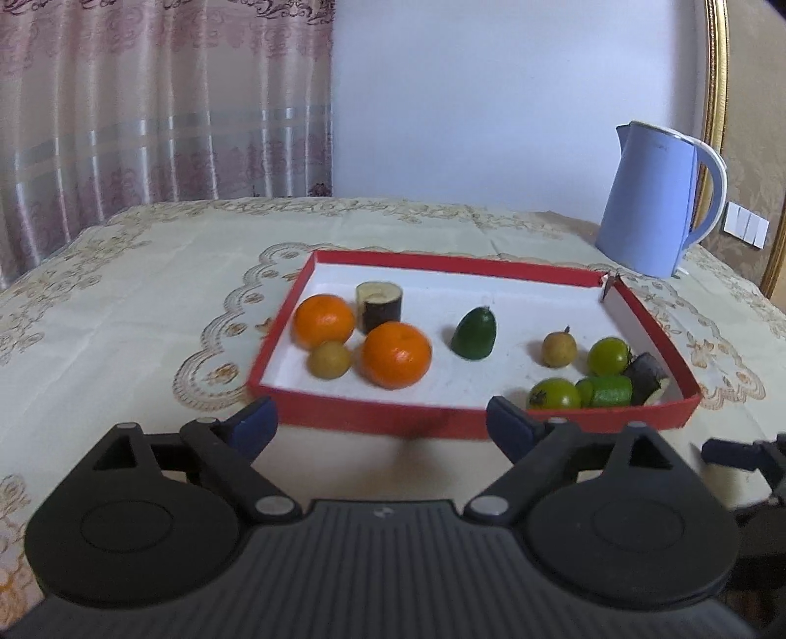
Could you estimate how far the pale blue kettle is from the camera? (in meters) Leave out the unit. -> 0.442
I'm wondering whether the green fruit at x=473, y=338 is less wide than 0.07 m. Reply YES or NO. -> YES
